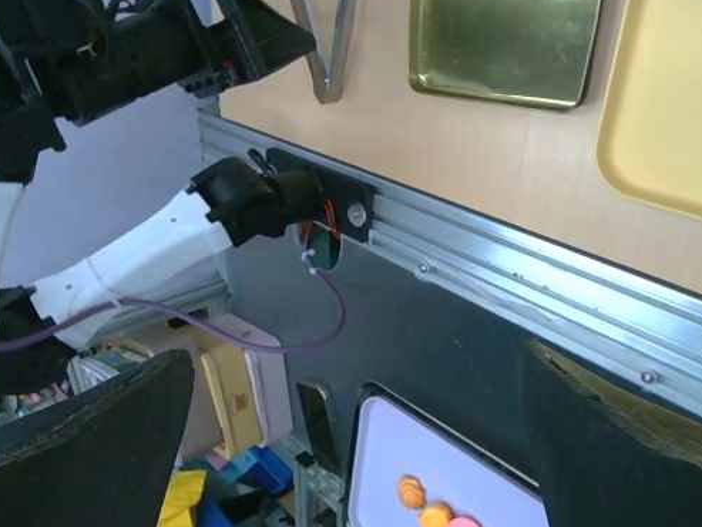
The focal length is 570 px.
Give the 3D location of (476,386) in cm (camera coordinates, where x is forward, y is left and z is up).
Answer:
(57.8, -13.1, -12.9)

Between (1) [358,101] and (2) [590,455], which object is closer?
(2) [590,455]

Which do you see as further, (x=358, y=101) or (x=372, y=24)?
(x=358, y=101)

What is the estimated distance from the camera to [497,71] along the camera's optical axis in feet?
1.509

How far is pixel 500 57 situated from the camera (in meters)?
0.454

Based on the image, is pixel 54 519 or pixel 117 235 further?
pixel 117 235

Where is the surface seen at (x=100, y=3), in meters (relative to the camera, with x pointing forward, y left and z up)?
(0.379, 0.164, 0.170)

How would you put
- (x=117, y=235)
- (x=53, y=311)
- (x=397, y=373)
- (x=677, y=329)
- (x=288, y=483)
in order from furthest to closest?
(x=288, y=483)
(x=117, y=235)
(x=397, y=373)
(x=53, y=311)
(x=677, y=329)

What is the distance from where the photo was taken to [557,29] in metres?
0.412

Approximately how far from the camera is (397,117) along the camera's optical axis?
560 mm

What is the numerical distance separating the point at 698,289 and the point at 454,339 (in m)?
0.249

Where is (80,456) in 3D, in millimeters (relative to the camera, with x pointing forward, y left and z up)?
(93, 45, -32)

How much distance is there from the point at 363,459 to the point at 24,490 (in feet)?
2.186

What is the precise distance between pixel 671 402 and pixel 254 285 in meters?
0.624

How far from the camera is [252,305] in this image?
3.008 feet

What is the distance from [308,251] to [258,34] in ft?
1.092

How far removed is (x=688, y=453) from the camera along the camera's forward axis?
7.3 cm

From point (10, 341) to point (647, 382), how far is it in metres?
0.543

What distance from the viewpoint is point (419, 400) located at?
65.3 cm

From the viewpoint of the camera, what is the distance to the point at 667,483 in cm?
7.1

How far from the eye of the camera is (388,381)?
0.690m

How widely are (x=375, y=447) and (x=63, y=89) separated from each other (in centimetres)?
50.5

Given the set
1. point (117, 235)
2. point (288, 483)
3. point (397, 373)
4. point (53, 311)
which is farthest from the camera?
point (288, 483)
